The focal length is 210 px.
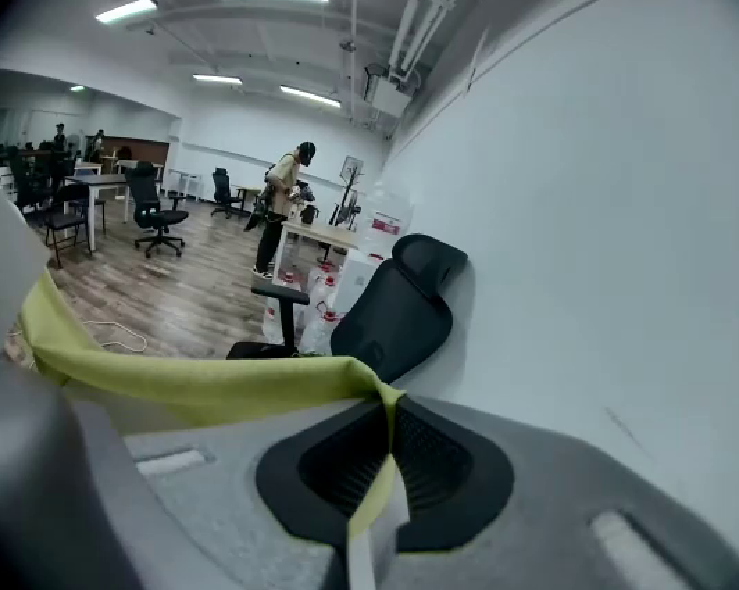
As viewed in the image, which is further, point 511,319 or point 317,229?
point 317,229

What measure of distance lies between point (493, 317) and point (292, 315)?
815mm

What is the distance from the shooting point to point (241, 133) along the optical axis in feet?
13.209

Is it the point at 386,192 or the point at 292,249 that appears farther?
the point at 292,249

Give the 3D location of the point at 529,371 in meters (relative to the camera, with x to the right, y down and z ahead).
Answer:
(0.280, 0.140, 0.296)

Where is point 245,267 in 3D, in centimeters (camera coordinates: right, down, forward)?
(-162.1, -35.0, 255.6)

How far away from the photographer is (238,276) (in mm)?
2283

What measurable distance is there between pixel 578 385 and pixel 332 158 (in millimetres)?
5755

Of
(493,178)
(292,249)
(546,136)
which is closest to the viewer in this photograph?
(546,136)

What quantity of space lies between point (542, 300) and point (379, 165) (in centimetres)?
559.0

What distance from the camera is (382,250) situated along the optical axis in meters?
1.356

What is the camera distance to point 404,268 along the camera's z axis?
74.4 centimetres

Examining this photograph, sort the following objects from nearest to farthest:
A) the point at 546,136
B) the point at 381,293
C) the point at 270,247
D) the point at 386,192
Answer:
the point at 546,136 < the point at 381,293 < the point at 386,192 < the point at 270,247

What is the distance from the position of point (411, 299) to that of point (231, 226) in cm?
458.1

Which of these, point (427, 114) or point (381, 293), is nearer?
point (381, 293)

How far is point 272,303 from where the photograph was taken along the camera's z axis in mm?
1575

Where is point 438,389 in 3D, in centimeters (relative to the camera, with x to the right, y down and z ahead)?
(18.9, 27.0, 54.3)

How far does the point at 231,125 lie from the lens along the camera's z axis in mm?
3884

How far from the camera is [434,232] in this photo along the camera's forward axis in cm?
86.6

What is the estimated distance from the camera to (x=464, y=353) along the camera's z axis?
1.585 feet

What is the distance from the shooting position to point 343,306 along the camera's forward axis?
1.436 m

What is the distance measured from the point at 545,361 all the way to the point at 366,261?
116.6 centimetres

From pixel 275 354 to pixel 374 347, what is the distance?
0.446m
